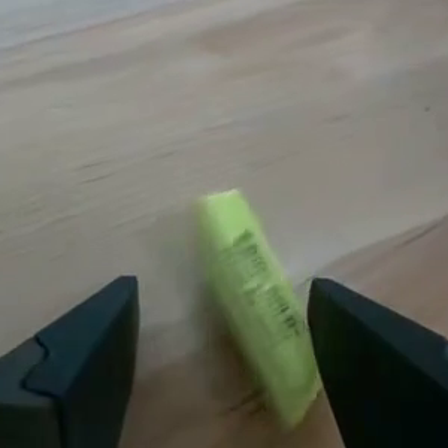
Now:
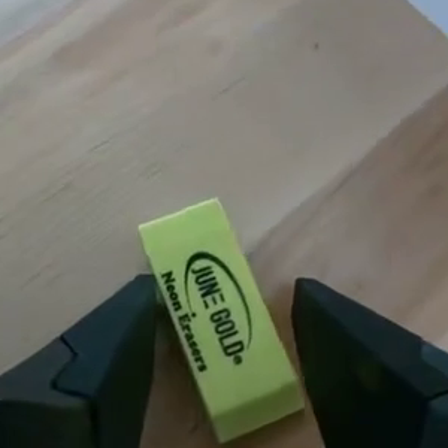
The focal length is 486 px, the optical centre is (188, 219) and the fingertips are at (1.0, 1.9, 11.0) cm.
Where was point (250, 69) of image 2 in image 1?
[364, 108]
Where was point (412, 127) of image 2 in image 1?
out of view
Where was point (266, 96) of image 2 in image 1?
[371, 138]
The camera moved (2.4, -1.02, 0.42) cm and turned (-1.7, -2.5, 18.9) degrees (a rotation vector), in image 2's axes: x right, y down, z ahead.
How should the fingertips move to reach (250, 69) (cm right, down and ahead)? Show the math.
Match in image 1: (364, 108)
Lens distortion: small
Without the rotation = (364, 108) rotated by (1.7, 2.5, -18.9) degrees = (340, 35)
Disparity in x = 340 − 250 = 90 px
Pixels from centre = 340 − 188 = 152 px
Depth = (focal length × move right − pixels from centre × move ahead) ÷ disparity = (486 × 2.4 − 152 × 0.42) ÷ 90 = (1166.4 − 63.84) ÷ 90 = 1102.56 ÷ 90 = 12.3 cm
Right of the camera = (x − centre x) × depth ÷ focal length = (250 − 188) × 12.3 ÷ 486 = 1.6 cm
Down from the camera = (y − centre y) × depth ÷ focal length = (69 − 219) × 12.3 ÷ 486 = -3.8 cm
Offset = (right, down, depth) − fingertips = (1.6, -3.8, 12.3) − (1.0, 1.9, 11.0) = (0.6, -5.7, 1.3) cm
Would closing now pinch that exact spot? no
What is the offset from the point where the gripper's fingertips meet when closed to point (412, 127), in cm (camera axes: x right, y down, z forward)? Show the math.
Match in image 1: out of view, so can't triangulate
Estimated depth ≈ 11.8 cm
Right of the camera = (x − centre x) × depth ÷ focal length = (412 − 188) × 11.8 ÷ 486 = 5.4 cm
Down from the camera = (y − centre y) × depth ÷ focal length = (127 − 219) × 11.8 ÷ 486 = -2.2 cm
Offset = (right, down, depth) − fingertips = (5.4, -2.2, 11.8) − (1.0, 1.9, 11.0) = (4.4, -4.1, 0.8) cm
Would closing now pinch that exact spot? no
